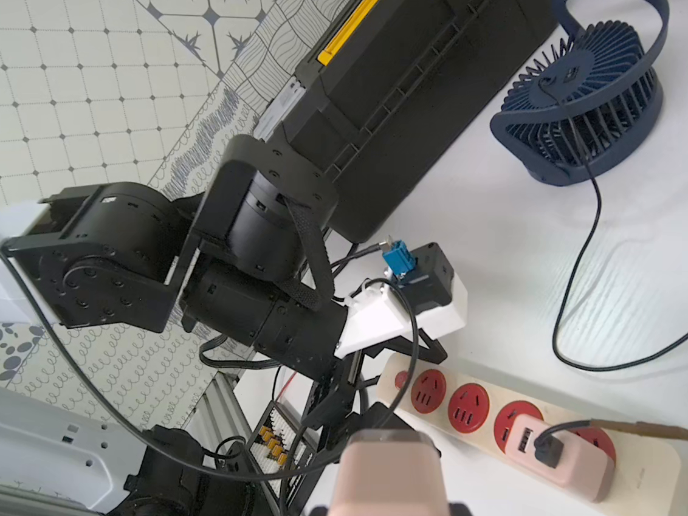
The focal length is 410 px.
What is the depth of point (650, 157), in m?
0.35
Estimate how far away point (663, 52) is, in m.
0.40
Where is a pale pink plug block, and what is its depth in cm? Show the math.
Pixel: (582, 473)
Opposite edges: (549, 480), (572, 433)
Span in pixels = √((572 − 549)² + (480 − 433)²) = 52 px
Real span ≈ 2.8 cm
Distance from the camera = focal length × real span ÷ span in pixels = 410 × 2.8 ÷ 52 = 22.1 cm
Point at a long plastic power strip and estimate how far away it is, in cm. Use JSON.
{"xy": [473, 409], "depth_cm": 31.8}
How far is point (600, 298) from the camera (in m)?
0.32
